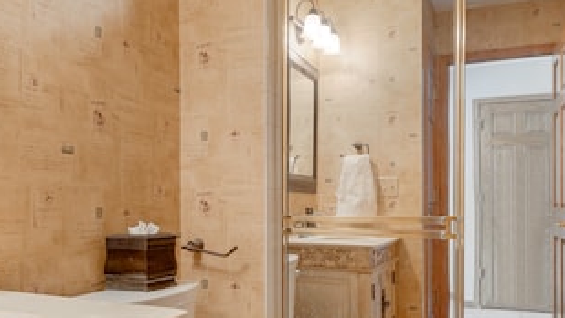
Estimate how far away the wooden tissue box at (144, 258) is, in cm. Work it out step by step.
Endpoints: (104, 261), (177, 261)
Physical size ≈ 22.8 cm
Apparent size = 177 − 104 = 73 px
Focal length ≈ 530 px
Depth = focal length × physical size / apparent size = 530 × 22.8 / 73 = 165.5 cm
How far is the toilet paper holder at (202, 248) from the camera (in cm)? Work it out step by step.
Endpoints: (182, 243), (234, 253)
Physical size ≈ 20.5 cm
Apparent size = √((234 − 182)² + (253 − 243)²) = 53 px
Depth = focal length × physical size / apparent size = 530 × 20.5 / 53 = 205.0 cm
